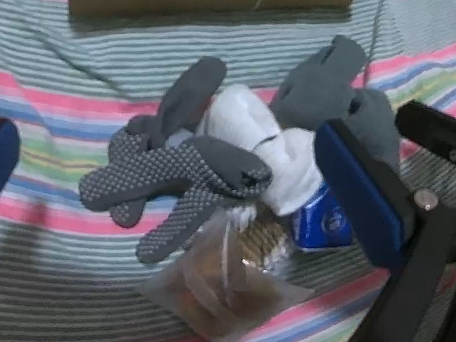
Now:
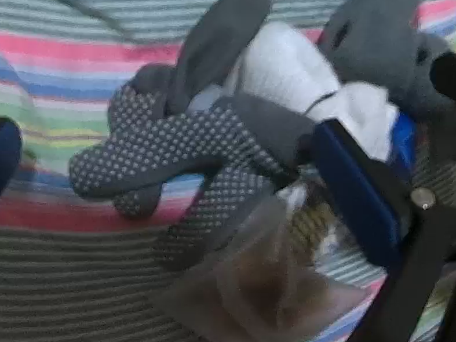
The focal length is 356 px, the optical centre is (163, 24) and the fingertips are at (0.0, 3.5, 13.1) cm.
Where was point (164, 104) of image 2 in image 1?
[147, 142]
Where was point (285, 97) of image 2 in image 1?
[237, 139]
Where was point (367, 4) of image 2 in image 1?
[311, 69]
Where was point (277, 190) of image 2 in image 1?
[230, 206]
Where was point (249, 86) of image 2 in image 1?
[212, 131]
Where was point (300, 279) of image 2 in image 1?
[251, 276]
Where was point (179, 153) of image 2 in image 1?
[157, 176]
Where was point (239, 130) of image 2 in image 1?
[198, 159]
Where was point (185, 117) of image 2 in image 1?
[161, 150]
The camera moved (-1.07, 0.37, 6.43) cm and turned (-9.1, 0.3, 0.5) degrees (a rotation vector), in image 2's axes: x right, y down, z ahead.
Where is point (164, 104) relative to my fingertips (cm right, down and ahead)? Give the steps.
Match in image 1: (147, 142)
Lens distortion: too large to triangulate
Depth by eye ≈ 14.3 cm
Right of the camera = (x − centre x) × depth / focal length = (164 − 163) × 14.3 / 356 = 0.0 cm
Down from the camera = (y − centre y) × depth / focal length = (104 − 24) × 14.3 / 356 = 3.2 cm
From the fingertips = (right, down, depth) − fingertips = (0.0, 3.2, 14.3) − (0.0, 3.5, 13.1) = (0.0, -0.3, 1.2) cm
Would closing now pinch that exact spot? maybe
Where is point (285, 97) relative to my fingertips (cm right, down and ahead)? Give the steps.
Match in image 1: (237, 139)
Lens distortion: small
Corrected for the turn = (237, 139) rotated by (9.1, -0.3, -0.5) degrees = (233, 78)
Parallax in x = 233 − 285 = -52 px
Pixels from centre = 233 − 163 = 70 px
Depth = (focal length × move right − pixels from centre × move ahead) / parallax = (356 × (-1.07) − 70 × 6.43) / (-52) = (-380.92 − 450.1) / (-52) = -831.02 / (-52) = 16.0 cm
Right of the camera ≈ 5.8 cm
Down from the camera ≈ 3.5 cm
From the fingertips = (right, down, depth) − fingertips = (5.8, 3.5, 16.0) − (0.0, 3.5, 13.1) = (5.8, 0.0, 2.9) cm
Would closing now pinch that exact spot? no
